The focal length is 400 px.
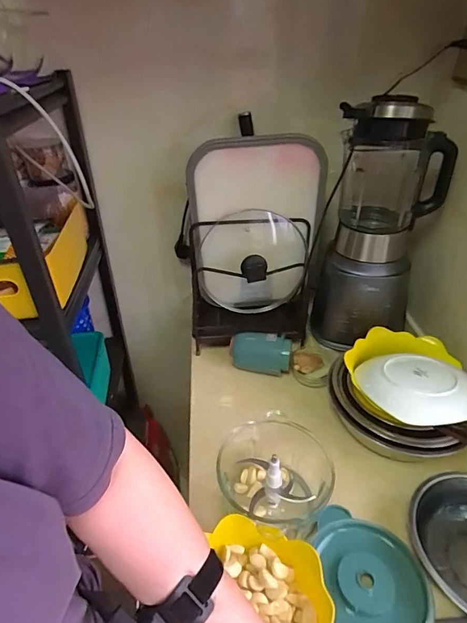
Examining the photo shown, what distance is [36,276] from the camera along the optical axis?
1.988ft

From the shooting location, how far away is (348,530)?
1.994ft

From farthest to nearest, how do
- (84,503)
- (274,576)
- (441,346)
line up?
(441,346), (274,576), (84,503)

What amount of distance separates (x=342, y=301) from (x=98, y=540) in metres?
0.67

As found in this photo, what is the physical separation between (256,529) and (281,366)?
0.38 meters

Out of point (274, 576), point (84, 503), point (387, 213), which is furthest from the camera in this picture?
point (387, 213)

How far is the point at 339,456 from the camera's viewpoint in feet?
2.48

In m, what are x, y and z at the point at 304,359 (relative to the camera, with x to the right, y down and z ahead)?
(0.154, 0.104, 0.868)

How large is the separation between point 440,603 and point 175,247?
840 millimetres

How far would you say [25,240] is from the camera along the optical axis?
0.57m

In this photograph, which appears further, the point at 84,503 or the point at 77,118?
the point at 77,118

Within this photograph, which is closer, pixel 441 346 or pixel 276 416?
pixel 276 416

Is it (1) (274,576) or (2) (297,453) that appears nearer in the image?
(1) (274,576)

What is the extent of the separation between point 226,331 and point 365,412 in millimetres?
367

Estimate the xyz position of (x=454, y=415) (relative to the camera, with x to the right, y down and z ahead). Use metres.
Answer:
(0.335, 0.158, 0.611)

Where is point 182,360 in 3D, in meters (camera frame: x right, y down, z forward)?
(-0.146, 0.139, 1.136)

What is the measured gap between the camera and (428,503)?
2.111 feet

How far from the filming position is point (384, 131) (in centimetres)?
67.9

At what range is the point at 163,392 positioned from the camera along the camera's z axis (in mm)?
1160

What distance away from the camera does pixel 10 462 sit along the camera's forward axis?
0.798ft

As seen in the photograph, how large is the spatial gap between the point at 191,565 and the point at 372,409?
17.54 inches

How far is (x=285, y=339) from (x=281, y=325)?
61mm

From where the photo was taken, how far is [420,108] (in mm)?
634
